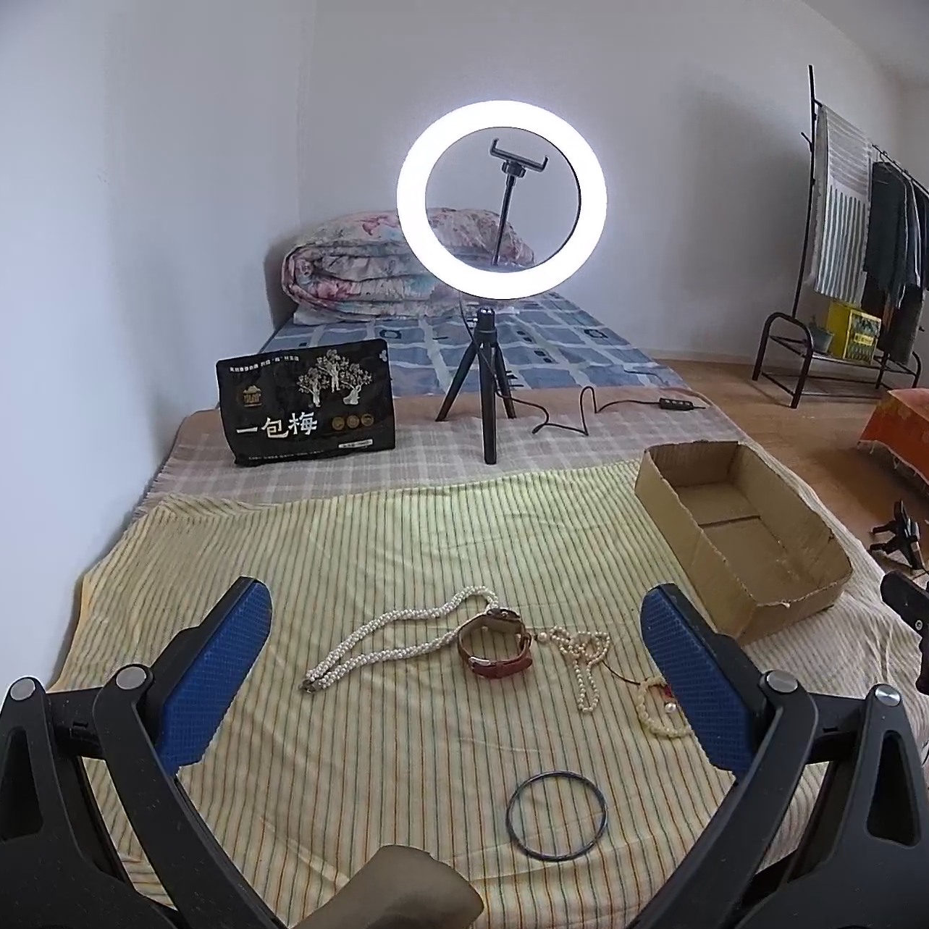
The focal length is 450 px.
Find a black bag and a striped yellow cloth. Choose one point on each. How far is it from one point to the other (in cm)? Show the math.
Black bag: pixel (307, 413), depth ≈ 56.7 cm
Striped yellow cloth: pixel (379, 550), depth ≈ 44.2 cm
Difference across the image ≈ 19.3 cm
Depth difference = 56.7 - 44.2 = 12.5 cm
Total distance = √(difference across the image² + depth difference²) = √(19.3² + 12.5²) = 23.0 cm
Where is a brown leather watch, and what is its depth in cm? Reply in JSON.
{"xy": [497, 643], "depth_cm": 35.2}
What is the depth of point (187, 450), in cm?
59.6
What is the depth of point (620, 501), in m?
0.51
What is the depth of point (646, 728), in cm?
27.4
